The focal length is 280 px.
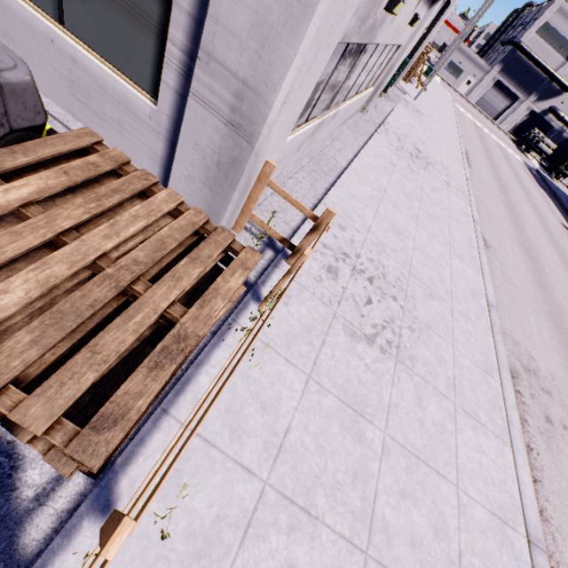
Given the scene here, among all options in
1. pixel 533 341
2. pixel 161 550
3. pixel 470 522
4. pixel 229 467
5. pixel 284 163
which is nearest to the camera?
pixel 161 550

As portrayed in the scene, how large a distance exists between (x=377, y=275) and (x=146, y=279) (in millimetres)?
4502

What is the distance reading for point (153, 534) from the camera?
86.0 inches

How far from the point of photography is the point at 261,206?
17.5 ft

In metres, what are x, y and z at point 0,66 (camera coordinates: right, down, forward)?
(-2.66, -2.04, 2.66)

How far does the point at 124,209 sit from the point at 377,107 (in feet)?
51.2

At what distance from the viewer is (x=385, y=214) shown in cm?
741

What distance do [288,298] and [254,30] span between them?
299 cm

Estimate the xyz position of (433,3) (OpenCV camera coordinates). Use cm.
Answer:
(494, -924, 938)

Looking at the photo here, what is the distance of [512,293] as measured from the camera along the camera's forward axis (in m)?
9.40

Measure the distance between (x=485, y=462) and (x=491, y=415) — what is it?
0.98 meters

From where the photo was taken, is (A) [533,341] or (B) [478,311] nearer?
(B) [478,311]

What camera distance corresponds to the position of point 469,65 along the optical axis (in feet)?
163

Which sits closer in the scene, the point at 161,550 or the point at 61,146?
the point at 161,550

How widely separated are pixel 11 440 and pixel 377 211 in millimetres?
7438

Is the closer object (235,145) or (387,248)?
(235,145)

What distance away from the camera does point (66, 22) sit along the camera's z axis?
353 cm

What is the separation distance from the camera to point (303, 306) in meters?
4.23

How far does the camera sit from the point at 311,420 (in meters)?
3.31

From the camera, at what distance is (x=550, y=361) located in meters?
7.91

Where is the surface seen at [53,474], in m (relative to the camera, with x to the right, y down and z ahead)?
(-1.79, 1.48, 2.21)

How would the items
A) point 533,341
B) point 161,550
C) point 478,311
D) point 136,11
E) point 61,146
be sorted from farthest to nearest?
point 533,341
point 478,311
point 136,11
point 61,146
point 161,550

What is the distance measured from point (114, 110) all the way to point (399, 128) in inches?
527
